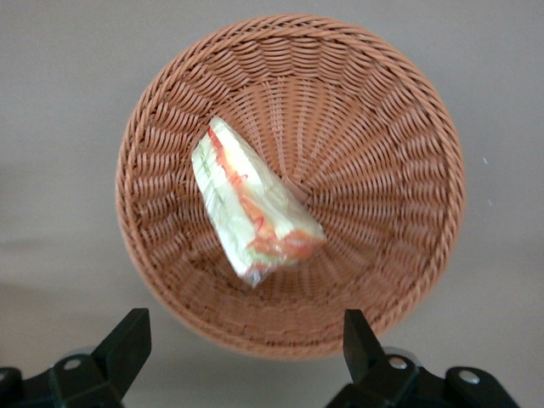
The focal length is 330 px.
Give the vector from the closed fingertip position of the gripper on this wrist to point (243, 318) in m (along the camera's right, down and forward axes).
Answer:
(-0.018, 0.055, 0.158)

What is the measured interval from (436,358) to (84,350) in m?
0.398

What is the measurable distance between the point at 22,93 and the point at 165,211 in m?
0.182

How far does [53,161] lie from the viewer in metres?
0.333

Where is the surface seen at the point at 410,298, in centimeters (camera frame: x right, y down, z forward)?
(12.0, 7.9, 28.7)

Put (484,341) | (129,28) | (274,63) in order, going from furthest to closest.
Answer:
(484,341) > (129,28) > (274,63)

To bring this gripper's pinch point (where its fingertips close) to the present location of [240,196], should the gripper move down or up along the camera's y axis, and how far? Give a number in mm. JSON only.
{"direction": "up", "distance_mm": 61}

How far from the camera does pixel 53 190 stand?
1.112 feet

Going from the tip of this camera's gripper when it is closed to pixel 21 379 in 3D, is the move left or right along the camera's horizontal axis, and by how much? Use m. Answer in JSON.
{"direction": "left", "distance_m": 0.068}

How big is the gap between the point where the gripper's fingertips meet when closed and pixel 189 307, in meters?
0.164

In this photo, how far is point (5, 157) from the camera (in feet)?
1.093

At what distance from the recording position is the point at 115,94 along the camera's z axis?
12.50 inches

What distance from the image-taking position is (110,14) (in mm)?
303

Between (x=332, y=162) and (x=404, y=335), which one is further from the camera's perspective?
(x=404, y=335)

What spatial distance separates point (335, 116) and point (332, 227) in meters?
0.104

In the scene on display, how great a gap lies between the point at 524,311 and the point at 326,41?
344mm

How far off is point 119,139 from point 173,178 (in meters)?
0.070

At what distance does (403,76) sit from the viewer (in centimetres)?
25.4

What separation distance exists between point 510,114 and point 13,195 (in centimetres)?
50.2

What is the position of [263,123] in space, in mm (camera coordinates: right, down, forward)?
(-10, -79, 307)

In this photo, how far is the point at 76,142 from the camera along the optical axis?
0.328 m

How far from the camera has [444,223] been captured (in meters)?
0.275

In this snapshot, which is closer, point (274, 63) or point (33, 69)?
point (274, 63)

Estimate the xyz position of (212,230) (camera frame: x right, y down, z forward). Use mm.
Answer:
(-62, 22, 326)

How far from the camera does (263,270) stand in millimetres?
212

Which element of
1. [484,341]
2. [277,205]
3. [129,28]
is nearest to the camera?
[277,205]

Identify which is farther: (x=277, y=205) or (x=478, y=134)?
(x=478, y=134)
